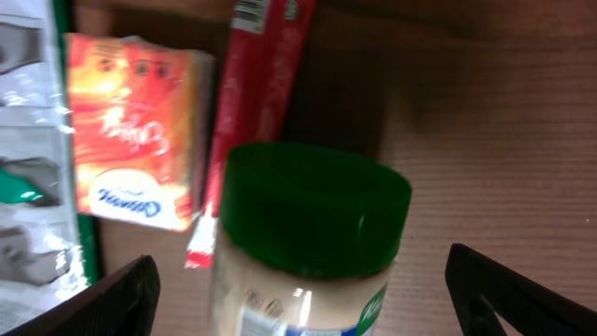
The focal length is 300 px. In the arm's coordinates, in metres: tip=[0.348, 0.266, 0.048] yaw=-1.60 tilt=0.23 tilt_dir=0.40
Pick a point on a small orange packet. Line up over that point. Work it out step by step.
Small orange packet: pixel (137, 80)
Where the gripper would land: (295, 277)
Gap right in the picture: about -0.063 m
Gap up in the picture: about 0.061 m
Picture right, in the arm's axes = (cos(yaw), sin(yaw)) = (cos(-1.60), sin(-1.60)) = (-0.029, -1.000)
Picture up, in the arm's axes = (-sin(yaw), cos(yaw)) = (1.000, -0.029)
Move = gap right * picture right + gap up * picture up = -0.063 * (-0.029, -1.000) + 0.061 * (1.000, -0.029) = (0.063, 0.061) m
Goal = tip + move = (0.348, 0.266) + (0.063, 0.061) = (0.411, 0.327) m
Distance to move = sqrt(0.063^2 + 0.061^2) = 0.088 m
Lined up before moving (within 0.02 m)? 0.088 >= 0.02, so no
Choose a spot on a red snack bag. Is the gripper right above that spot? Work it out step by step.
Red snack bag: pixel (270, 22)
Where the gripper would land: (295, 277)
Gap right in the picture: about -0.014 m
Gap up in the picture: about 0.085 m
Picture right, in the arm's axes = (cos(yaw), sin(yaw)) = (cos(-1.60), sin(-1.60)) = (-0.029, -1.000)
Picture up, in the arm's axes = (-sin(yaw), cos(yaw)) = (1.000, -0.029)
Move = gap right * picture right + gap up * picture up = -0.014 * (-0.029, -1.000) + 0.085 * (1.000, -0.029) = (0.085, 0.012) m
Goal = tip + move = (0.348, 0.266) + (0.085, 0.012) = (0.433, 0.278) m
Distance to move = sqrt(0.085^2 + 0.012^2) = 0.086 m
Lined up (within 0.02 m)? 0.086 >= 0.02, so no
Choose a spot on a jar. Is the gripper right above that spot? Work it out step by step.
Jar: pixel (313, 209)
Where the gripper would land: (295, 277)
Gap right in the picture: about 0.006 m
Gap up in the picture: about 0.026 m
Picture right, in the arm's axes = (cos(yaw), sin(yaw)) = (cos(-1.60), sin(-1.60)) = (-0.029, -1.000)
Picture up, in the arm's axes = (-sin(yaw), cos(yaw)) = (1.000, -0.029)
Move = gap right * picture right + gap up * picture up = 0.006 * (-0.029, -1.000) + 0.026 * (1.000, -0.029) = (0.026, -0.007) m
Goal = tip + move = (0.348, 0.266) + (0.026, -0.007) = (0.374, 0.259) m
Distance to move = sqrt(0.026^2 + (-0.007)^2) = 0.027 m
Lined up (within 0.02 m)? 0.027 >= 0.02, so no
